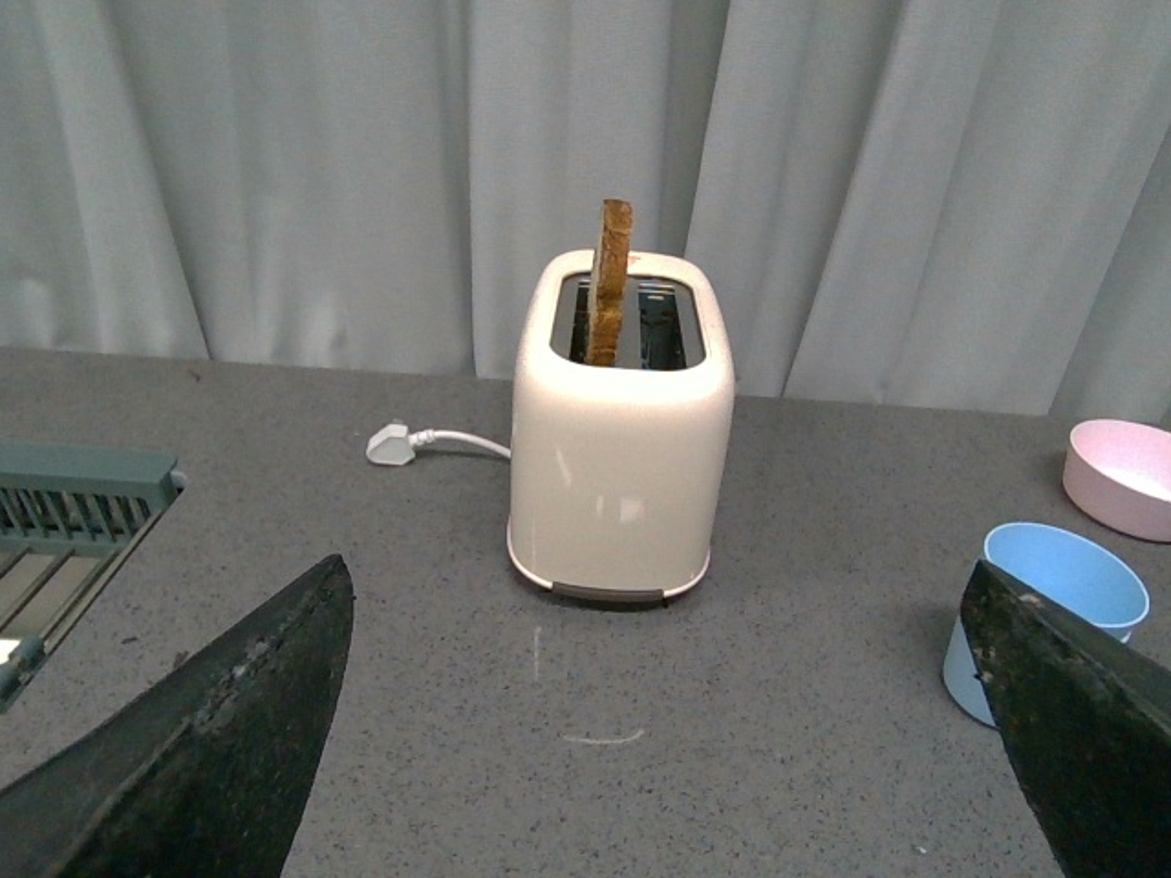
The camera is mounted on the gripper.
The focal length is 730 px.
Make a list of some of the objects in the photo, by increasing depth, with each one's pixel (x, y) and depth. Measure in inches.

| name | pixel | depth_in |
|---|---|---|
| brown bread slice | [610, 269] | 15.4 |
| blue cup | [1073, 571] | 16.0 |
| white toaster | [617, 471] | 16.1 |
| green dish rack | [70, 516] | 23.1 |

